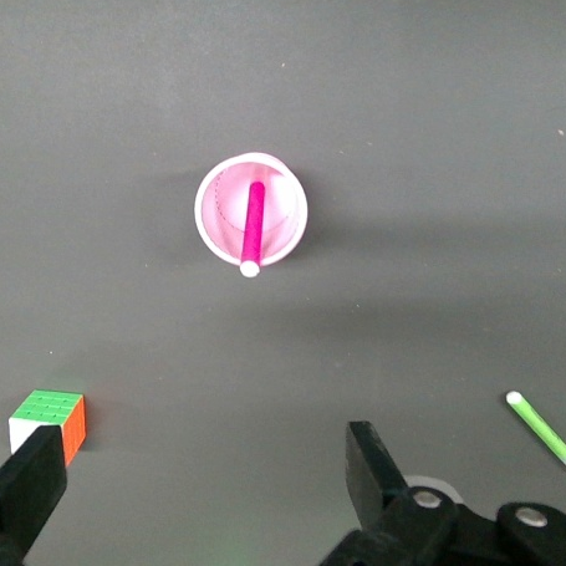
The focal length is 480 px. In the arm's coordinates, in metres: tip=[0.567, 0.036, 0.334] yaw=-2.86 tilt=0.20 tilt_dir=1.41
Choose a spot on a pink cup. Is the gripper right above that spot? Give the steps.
Pink cup: at (227, 202)
Where the gripper would land: (249, 273)
Offset right in the picture ≈ -0.029 m
Offset up in the picture ≈ 0.043 m
Picture right, in the arm's axes = (cos(yaw), sin(yaw)) = (cos(-2.86), sin(-2.86)) = (-0.961, -0.278)
Picture up, in the arm's axes = (-sin(yaw), cos(yaw)) = (0.278, -0.961)
Move = offset right * picture right + offset up * picture up = -0.029 * (-0.961, -0.278) + 0.043 * (0.278, -0.961) = (0.040, -0.033) m
Target = tip + move = (0.567, 0.036) + (0.040, -0.033) = (0.607, 0.003) m
Length of the move = sqrt(0.040^2 + (-0.033)^2) = 0.052 m
Lined up (within 0.02 m)? 0.052 >= 0.02, so no
